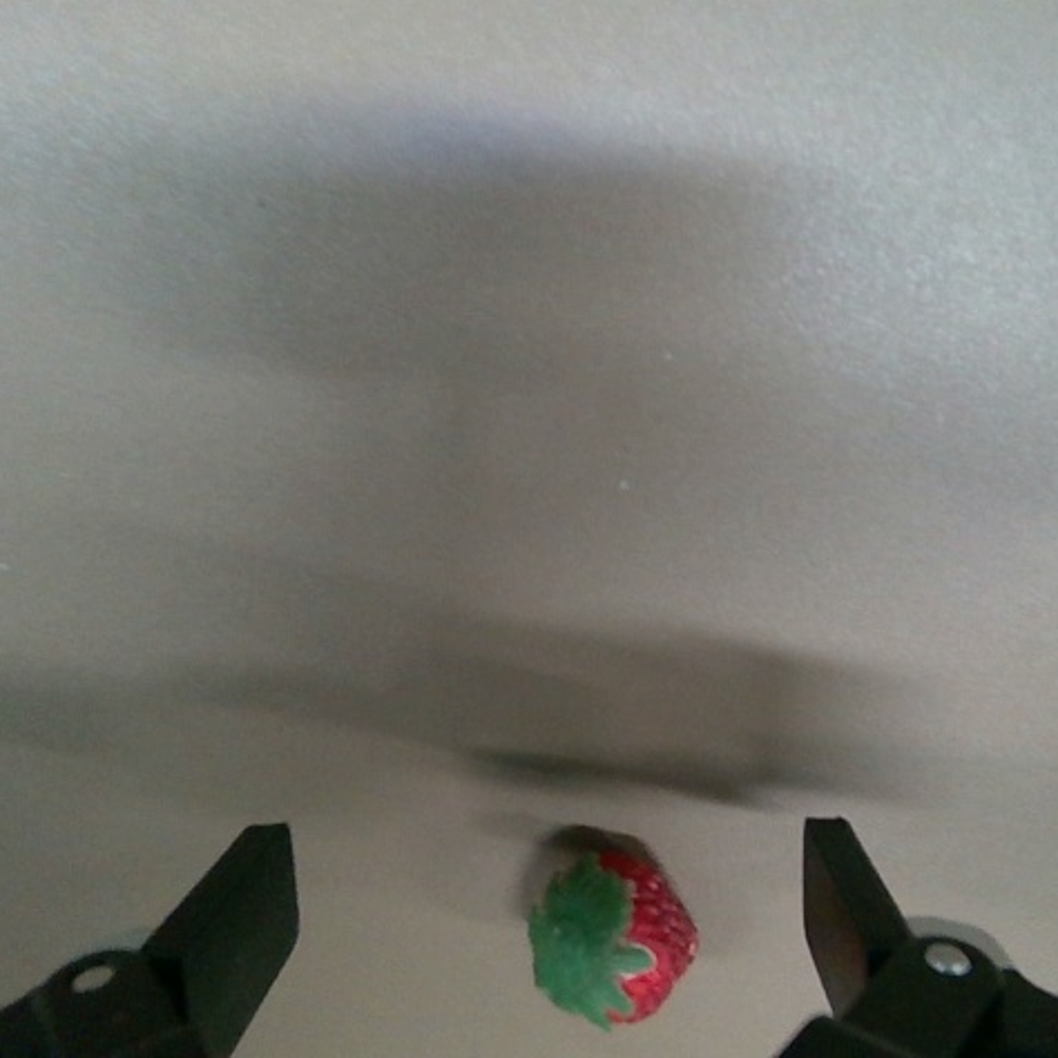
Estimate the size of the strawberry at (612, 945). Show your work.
True span ≈ 3.2 cm
Edge pixels: (560, 871), (656, 1008)
Apparent span = √((656 − 560)² + (1008 − 871)²) = 167 px
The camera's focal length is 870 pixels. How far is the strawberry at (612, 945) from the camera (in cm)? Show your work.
Distance from the camera = focal length × true span ÷ apparent span = 870 × 3.2 ÷ 167 = 16.7 cm
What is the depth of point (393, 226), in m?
0.150
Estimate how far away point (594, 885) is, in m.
0.172
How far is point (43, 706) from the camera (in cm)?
18.5
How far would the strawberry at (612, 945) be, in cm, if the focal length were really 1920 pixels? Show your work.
Distance from the camera = focal length × true span ÷ apparent span = 1920 × 3.2 ÷ 167 = 36.8 cm
